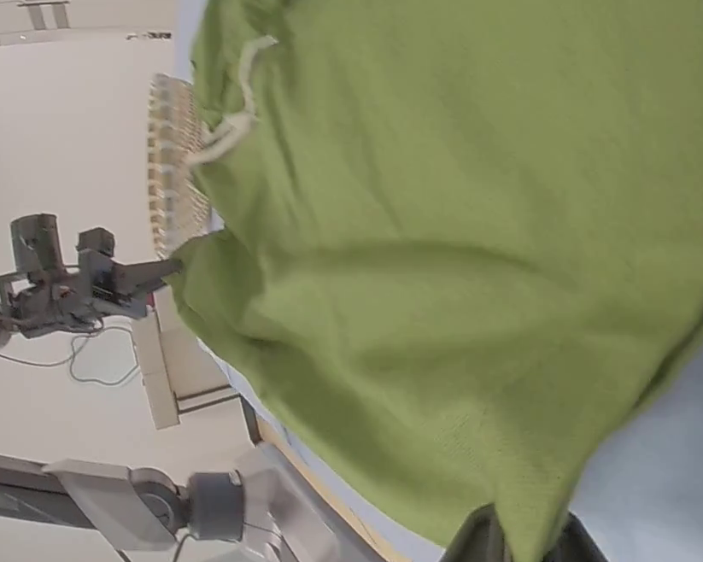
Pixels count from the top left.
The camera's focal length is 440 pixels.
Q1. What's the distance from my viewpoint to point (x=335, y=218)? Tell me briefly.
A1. 21 cm from the camera.

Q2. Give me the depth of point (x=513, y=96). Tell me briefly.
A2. Somewhere near 11 cm.

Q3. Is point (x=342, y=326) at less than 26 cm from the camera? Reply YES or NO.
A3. YES.

